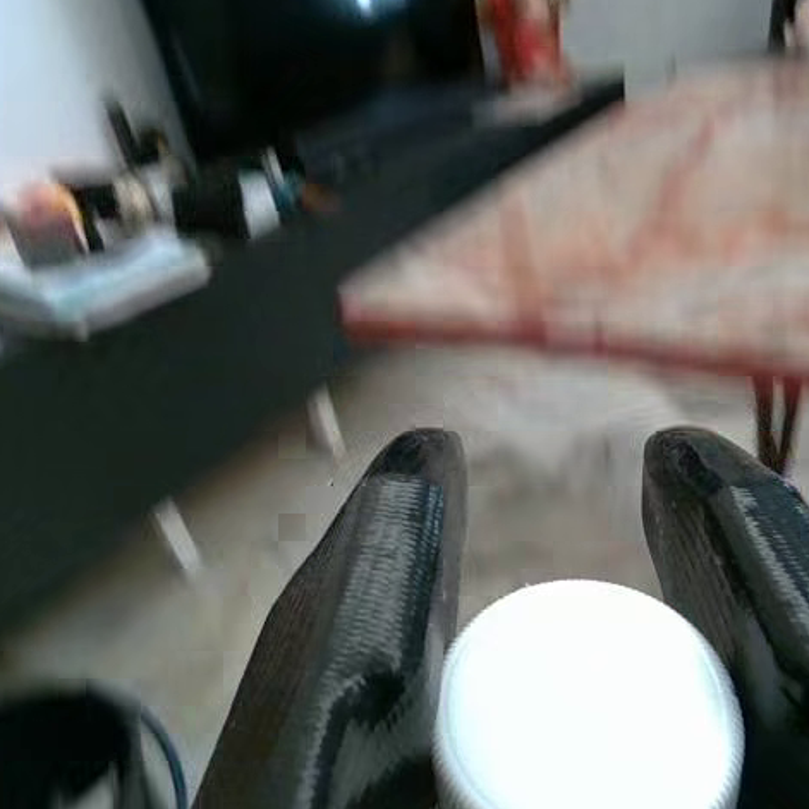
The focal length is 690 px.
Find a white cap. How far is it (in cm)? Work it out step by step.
Location: (588, 703)
Opposite edges: (440, 698), (734, 698)
Size in the image = 734 - 440 = 294 px
Physical size ≈ 2.6 cm
Distance from the camera = focal length * physical size / size in the image = 690 * 2.6 / 294 = 6.1 cm
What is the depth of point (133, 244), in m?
0.991
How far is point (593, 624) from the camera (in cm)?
6.7
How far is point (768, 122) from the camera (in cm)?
87.0
